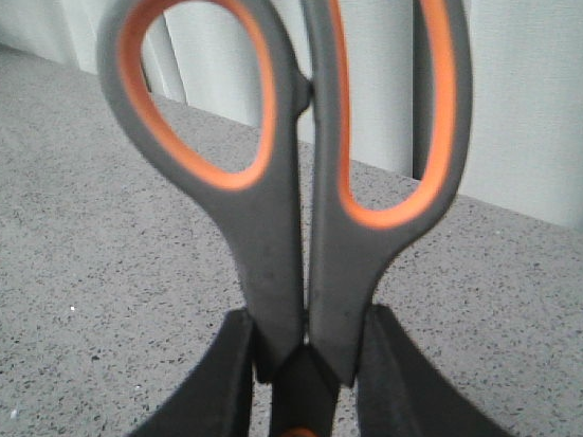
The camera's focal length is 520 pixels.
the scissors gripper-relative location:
Right by 1 millimetre; up by 10 millimetres; back by 11 millimetres
